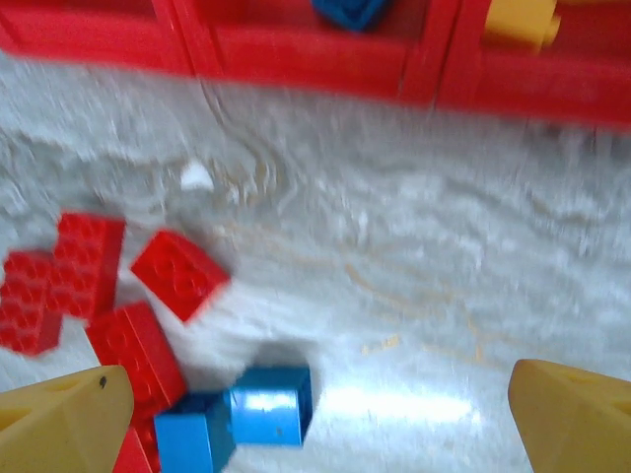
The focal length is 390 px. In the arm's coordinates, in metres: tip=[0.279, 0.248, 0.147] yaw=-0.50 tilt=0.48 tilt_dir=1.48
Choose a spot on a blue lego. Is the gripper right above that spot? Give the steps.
Blue lego: pixel (193, 436)
Spot straight below the gripper: (365, 297)
Offset right in the picture: about -0.092 m
Offset up in the picture: about -0.072 m
Picture right, in the arm's axes = (cos(yaw), sin(yaw)) = (cos(-0.50), sin(-0.50)) = (0.878, -0.479)
Picture up, in the arm's axes = (-sin(yaw), cos(yaw)) = (0.479, 0.878)
Move = offset right * picture right + offset up * picture up = -0.092 * (0.878, -0.479) + (-0.072) * (0.479, 0.878) = (-0.115, -0.019) m
Target = tip + move = (0.279, 0.248) + (-0.115, -0.019) = (0.164, 0.229) m
Distance to move = sqrt((-0.115)^2 + (-0.019)^2) = 0.117 m
Lined up (within 0.02 m)? 0.117 >= 0.02, so no
